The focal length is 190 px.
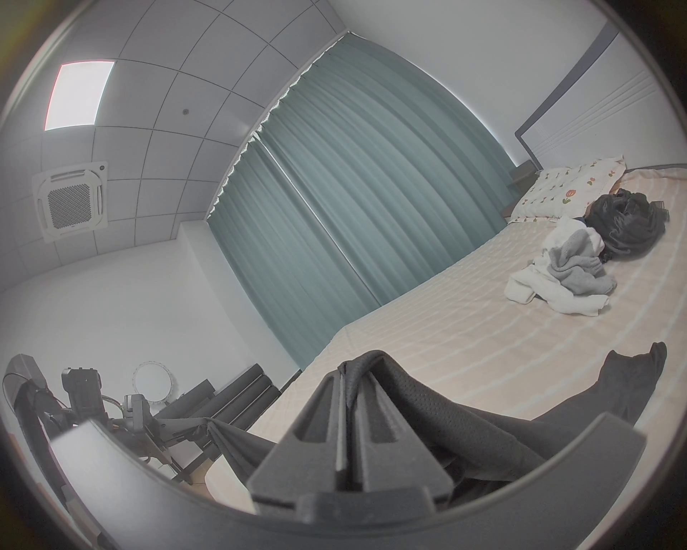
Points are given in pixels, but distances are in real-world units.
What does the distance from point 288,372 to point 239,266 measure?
1664mm

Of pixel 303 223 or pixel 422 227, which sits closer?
pixel 422 227

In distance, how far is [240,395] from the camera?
1749 mm

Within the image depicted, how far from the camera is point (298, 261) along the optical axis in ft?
6.723

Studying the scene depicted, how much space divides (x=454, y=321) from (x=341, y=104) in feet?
6.654

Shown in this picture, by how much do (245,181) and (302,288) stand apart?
1585 mm

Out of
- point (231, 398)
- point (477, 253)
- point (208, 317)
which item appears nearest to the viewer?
point (477, 253)

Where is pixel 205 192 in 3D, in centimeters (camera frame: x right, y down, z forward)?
(-200.6, -120.4, 218.3)

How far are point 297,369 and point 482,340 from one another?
8.656ft

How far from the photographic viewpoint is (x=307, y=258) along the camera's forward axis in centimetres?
198.9

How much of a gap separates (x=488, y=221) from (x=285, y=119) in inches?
90.04

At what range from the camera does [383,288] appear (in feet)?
5.687

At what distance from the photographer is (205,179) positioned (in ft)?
6.503

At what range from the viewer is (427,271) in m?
1.528

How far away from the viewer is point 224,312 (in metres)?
2.228

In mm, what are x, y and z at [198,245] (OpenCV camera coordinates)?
(-2178, -451, 2339)

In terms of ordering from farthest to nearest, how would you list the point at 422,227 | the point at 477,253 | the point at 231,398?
1. the point at 231,398
2. the point at 422,227
3. the point at 477,253

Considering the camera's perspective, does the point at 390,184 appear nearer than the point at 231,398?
Yes

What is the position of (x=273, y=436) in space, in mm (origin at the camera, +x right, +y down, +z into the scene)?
(-270, 626, 553)

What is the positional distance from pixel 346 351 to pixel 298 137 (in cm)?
206.3

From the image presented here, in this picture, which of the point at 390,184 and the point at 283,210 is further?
the point at 283,210

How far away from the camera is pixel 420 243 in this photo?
149.7cm

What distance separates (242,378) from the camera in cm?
189.7
